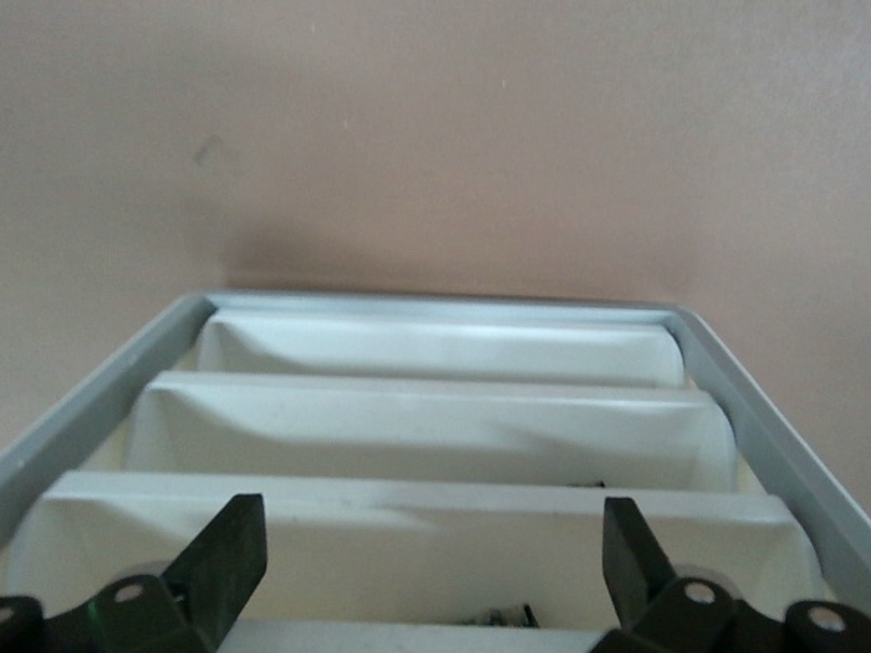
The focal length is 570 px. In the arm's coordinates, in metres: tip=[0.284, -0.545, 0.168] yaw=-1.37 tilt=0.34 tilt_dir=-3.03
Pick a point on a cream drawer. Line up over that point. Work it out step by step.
Cream drawer: at (425, 544)
Going straight down, the gripper lands at: (460, 304)
Gap right in the picture ≈ -0.007 m
Gap up in the picture ≈ -0.028 m
Picture right, in the arm's axes = (cos(yaw), sin(yaw)) = (cos(-1.37), sin(-1.37)) = (0.199, -0.980)
Picture up, in the arm's axes = (-sin(yaw), cos(yaw)) = (0.980, 0.199)
Move = gap right * picture right + gap up * picture up = -0.007 * (0.199, -0.980) + (-0.028) * (0.980, 0.199) = (-0.029, 0.001) m
New position = tip + move = (0.284, -0.545) + (-0.029, 0.001) = (0.255, -0.544) m
Distance to move = sqrt((-0.029)^2 + 0.001^2) = 0.029 m
Lined up to begin with (within 0.02 m)? 0.029 >= 0.02, so no
